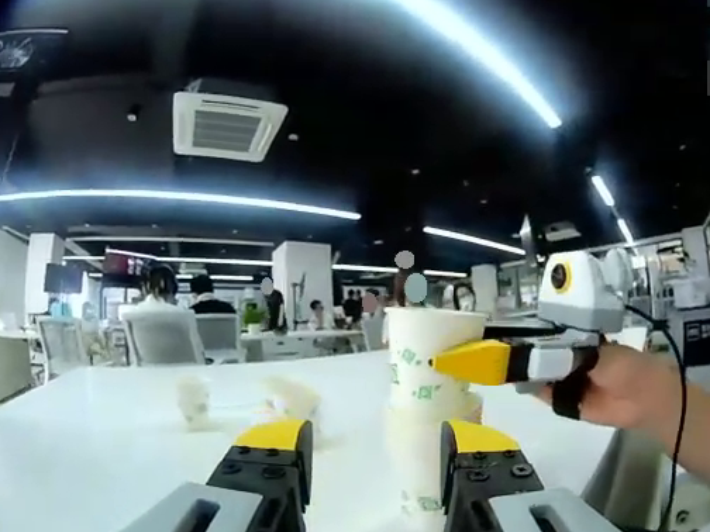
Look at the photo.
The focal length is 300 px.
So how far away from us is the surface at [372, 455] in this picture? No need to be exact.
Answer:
Around 32 centimeters
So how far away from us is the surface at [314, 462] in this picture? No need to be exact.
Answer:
Around 31 centimeters
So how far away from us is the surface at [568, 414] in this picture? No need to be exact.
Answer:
Around 20 centimeters
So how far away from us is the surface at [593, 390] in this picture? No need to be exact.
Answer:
Around 19 centimeters
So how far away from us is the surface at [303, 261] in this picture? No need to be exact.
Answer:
Around 545 centimeters
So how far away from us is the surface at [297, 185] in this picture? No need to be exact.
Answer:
Around 359 centimeters
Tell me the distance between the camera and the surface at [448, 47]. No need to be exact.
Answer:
Around 162 centimeters
